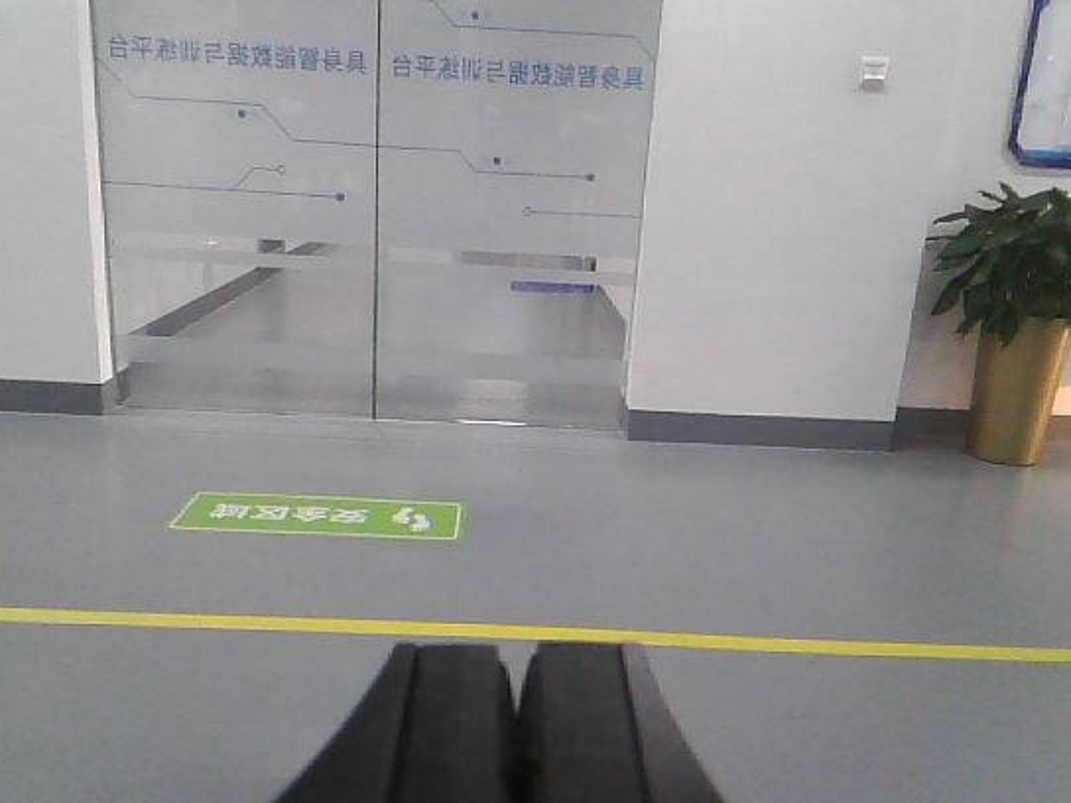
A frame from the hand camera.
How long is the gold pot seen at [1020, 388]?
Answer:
1.7 feet
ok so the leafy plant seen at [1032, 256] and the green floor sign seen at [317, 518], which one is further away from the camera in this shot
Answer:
The leafy plant
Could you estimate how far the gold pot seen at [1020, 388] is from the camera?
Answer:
10.9 feet
